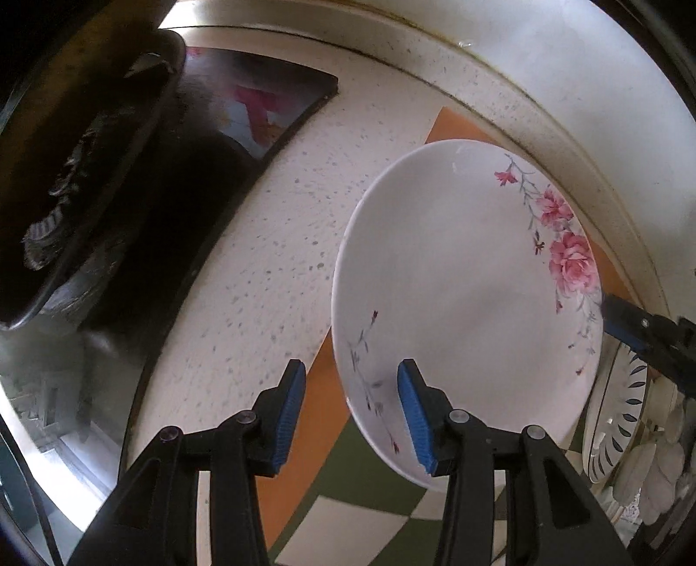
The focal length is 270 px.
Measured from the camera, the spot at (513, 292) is 156 millimeters away.
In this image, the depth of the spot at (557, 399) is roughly 137 millimeters.
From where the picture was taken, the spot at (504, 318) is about 152 millimeters away.
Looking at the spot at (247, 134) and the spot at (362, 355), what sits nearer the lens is the spot at (362, 355).
